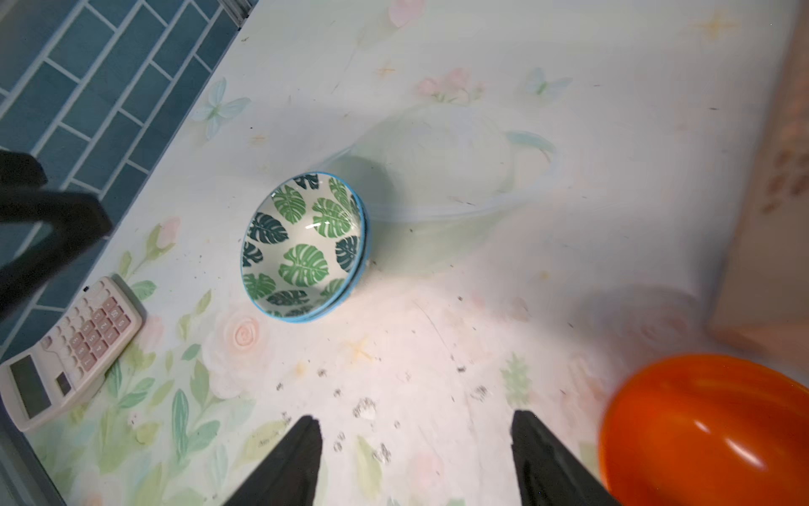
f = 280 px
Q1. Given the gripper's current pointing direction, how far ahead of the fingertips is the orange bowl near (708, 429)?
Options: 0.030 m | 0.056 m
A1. 0.056 m

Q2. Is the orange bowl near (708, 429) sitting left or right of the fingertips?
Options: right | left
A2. right

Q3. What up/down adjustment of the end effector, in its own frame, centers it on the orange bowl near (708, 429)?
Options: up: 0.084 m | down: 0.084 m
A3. down: 0.084 m

